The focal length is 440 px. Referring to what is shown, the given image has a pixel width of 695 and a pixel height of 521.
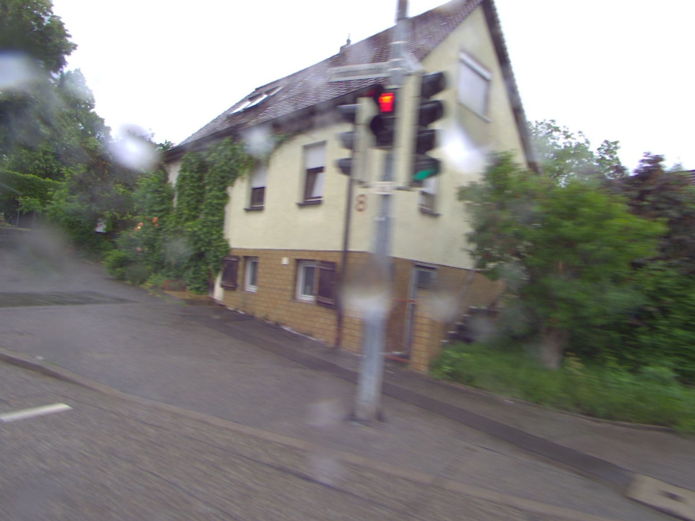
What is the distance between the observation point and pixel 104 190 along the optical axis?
18.1 meters

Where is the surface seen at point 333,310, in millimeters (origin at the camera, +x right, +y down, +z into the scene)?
(-267, 882, 8220)

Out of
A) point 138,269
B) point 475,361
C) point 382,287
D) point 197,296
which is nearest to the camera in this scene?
point 382,287

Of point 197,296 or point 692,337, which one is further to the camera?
point 197,296

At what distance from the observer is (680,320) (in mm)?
7329

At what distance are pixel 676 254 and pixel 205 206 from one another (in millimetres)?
10028

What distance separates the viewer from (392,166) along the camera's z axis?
4.45 meters

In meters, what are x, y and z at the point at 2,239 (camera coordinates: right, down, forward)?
(-17.14, -0.99, 21.45)

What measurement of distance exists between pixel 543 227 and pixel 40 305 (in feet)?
27.9

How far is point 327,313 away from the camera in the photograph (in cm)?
831

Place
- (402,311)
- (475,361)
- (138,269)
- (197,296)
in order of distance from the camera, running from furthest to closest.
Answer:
(138,269)
(197,296)
(402,311)
(475,361)

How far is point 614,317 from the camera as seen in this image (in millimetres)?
7513

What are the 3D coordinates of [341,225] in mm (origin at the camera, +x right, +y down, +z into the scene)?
(-123, -624, 8299)

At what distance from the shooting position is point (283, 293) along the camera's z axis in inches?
367

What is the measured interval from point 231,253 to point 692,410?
9.16 metres

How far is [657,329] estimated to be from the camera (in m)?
7.51

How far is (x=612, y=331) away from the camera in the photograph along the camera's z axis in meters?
7.84

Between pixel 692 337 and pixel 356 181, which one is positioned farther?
pixel 692 337

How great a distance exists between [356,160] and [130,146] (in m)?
18.4

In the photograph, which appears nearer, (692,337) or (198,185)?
(692,337)

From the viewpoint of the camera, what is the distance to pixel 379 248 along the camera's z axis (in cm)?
436

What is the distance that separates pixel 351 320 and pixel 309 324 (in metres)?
1.19

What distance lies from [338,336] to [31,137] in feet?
62.8
